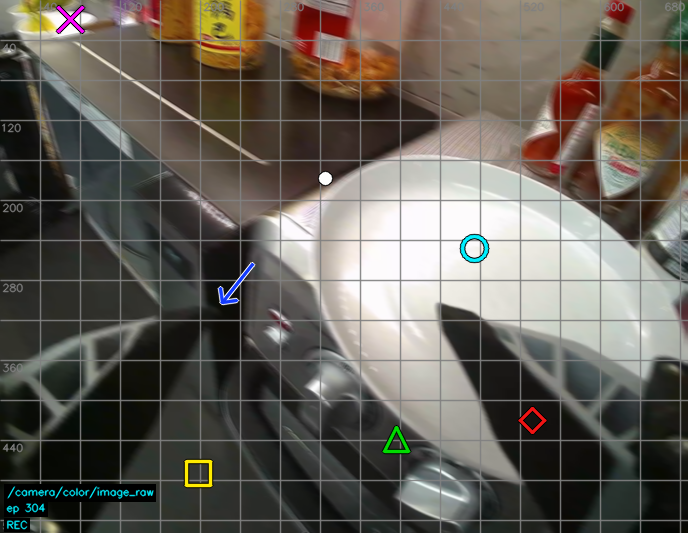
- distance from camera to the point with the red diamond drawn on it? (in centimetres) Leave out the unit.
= 7.6
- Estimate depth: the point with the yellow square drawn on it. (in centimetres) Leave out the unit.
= 40.0
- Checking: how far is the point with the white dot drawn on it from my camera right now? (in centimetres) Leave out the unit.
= 30.7
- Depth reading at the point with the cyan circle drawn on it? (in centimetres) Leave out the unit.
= 20.8
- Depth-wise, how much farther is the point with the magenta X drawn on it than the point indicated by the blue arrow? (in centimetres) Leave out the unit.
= 56.0
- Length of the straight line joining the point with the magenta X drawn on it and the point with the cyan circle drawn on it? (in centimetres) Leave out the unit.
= 128.0
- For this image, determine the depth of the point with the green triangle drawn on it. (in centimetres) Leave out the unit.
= 18.7
